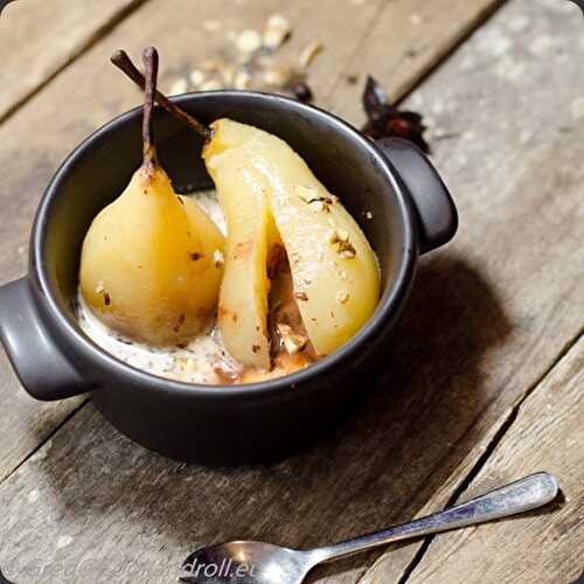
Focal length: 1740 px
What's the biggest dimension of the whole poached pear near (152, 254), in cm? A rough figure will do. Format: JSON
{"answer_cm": 10}
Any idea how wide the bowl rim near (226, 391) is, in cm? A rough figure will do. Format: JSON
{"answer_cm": 12}
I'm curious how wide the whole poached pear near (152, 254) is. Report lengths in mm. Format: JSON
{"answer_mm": 46}
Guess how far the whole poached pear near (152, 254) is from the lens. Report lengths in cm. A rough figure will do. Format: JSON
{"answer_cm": 57}
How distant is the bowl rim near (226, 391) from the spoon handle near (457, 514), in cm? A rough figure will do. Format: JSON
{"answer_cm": 10}
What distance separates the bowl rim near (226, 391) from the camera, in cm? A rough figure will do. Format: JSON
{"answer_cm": 54}
